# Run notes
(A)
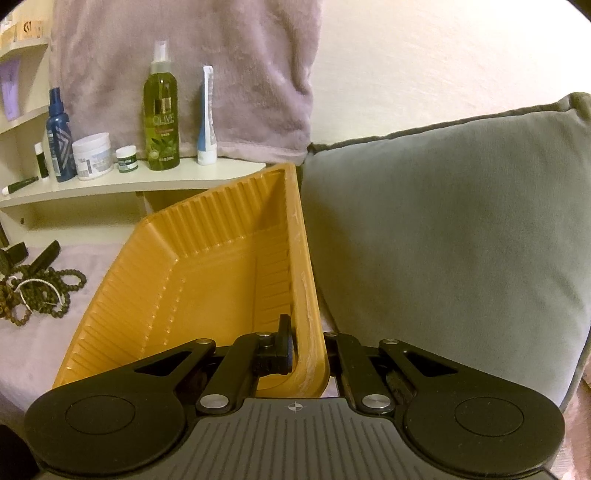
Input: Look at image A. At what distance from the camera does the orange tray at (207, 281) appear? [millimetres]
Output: 265
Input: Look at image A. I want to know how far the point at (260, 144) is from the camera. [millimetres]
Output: 374
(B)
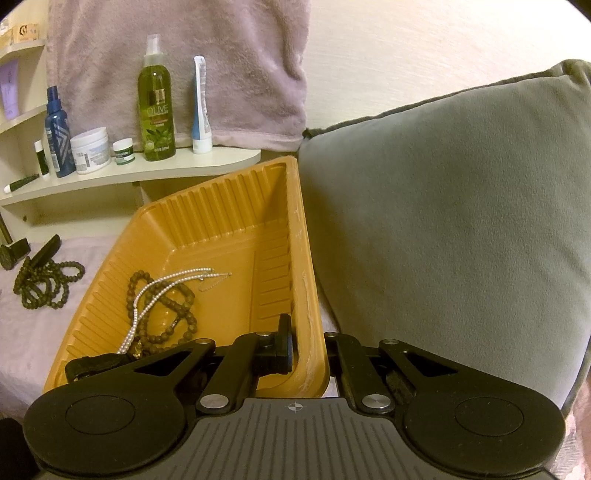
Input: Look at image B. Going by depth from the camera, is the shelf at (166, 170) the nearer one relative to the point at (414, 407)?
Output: no
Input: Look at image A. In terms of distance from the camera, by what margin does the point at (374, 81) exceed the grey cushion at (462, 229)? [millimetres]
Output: 202
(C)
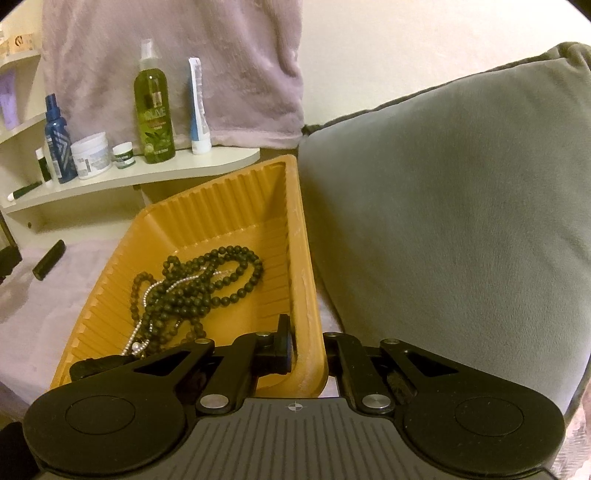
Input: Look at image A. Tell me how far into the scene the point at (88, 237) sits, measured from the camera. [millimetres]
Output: 364
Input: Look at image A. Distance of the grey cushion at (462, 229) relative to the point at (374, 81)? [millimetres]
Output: 330
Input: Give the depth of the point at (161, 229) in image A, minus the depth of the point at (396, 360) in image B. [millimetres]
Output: 224
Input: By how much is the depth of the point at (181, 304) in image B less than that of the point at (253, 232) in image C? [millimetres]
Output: 41
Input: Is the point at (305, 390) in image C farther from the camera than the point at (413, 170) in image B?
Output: no
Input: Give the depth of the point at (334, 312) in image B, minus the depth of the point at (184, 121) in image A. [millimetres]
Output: -72
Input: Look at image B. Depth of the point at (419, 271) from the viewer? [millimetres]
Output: 180
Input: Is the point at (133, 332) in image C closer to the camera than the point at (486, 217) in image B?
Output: no
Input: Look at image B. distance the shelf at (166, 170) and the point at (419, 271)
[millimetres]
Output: 310
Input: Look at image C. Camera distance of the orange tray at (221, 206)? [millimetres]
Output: 281
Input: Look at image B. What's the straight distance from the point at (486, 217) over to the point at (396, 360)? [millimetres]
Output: 126
